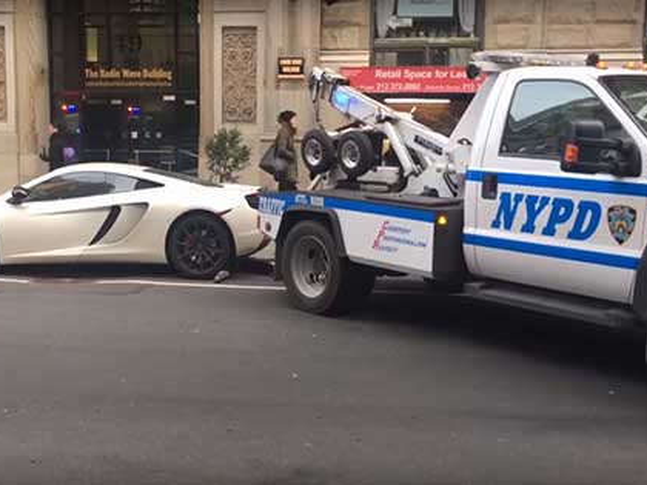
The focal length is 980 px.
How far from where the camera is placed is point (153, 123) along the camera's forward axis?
18924 millimetres

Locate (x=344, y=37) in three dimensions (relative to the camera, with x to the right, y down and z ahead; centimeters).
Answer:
(37, -365, 1744)

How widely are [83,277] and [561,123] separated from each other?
238 inches

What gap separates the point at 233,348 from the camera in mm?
7504

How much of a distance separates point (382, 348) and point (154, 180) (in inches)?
172

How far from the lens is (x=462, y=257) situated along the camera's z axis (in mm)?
7543

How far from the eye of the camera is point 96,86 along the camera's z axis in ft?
62.2

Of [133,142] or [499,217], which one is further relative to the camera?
[133,142]

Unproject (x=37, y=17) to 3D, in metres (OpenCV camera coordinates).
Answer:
(-5.42, -4.27, 18.28)

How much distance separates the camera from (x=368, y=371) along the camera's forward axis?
6.89 meters

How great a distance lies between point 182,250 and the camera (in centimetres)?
1081

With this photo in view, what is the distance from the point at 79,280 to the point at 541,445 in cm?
660

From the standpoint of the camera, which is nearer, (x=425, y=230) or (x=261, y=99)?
(x=425, y=230)

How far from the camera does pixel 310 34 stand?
56.9 ft

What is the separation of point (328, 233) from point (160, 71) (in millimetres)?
11133

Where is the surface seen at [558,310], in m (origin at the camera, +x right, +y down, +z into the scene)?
(1.61, 0.46, 6.80)

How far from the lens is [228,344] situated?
767cm

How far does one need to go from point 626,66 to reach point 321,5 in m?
10.1

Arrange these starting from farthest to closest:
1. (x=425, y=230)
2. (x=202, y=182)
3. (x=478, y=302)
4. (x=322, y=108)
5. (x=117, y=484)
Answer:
(x=322, y=108) > (x=202, y=182) > (x=478, y=302) > (x=425, y=230) > (x=117, y=484)

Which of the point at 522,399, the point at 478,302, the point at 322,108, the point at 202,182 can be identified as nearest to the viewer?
the point at 522,399

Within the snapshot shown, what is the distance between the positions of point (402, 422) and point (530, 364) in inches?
71.1

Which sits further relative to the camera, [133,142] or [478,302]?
[133,142]

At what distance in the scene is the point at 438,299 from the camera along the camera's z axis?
9789 millimetres
